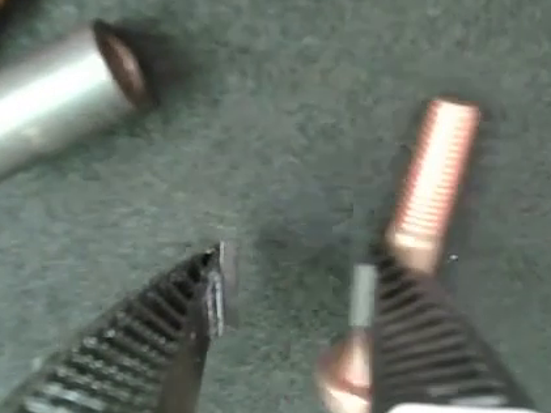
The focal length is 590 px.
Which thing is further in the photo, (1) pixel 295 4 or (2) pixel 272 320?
(2) pixel 272 320

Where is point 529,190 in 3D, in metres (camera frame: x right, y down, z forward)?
(0.055, -0.004, 0.130)

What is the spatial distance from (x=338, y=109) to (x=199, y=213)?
37mm

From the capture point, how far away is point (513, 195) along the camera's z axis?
13.0cm

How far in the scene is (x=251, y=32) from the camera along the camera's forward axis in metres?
0.11

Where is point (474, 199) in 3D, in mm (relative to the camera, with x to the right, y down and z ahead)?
(44, -2, 130)

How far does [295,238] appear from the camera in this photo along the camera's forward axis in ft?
0.43

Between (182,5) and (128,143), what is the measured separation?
0.098ft

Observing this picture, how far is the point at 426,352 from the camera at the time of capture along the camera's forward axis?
3.77 inches

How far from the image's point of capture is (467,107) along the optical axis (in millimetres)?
117

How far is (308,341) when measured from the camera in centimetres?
14.9

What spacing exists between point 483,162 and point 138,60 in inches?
2.93

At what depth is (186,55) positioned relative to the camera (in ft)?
0.36

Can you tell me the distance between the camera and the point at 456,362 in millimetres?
93

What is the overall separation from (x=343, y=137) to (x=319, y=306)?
0.04 m

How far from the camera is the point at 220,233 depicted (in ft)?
0.43

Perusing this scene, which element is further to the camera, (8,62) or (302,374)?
(302,374)

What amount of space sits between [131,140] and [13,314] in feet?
0.17

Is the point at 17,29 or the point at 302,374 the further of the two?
the point at 302,374

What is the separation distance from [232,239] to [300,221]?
0.02 metres

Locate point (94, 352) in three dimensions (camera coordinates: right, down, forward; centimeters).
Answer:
(-2.7, 2.2, 9.2)
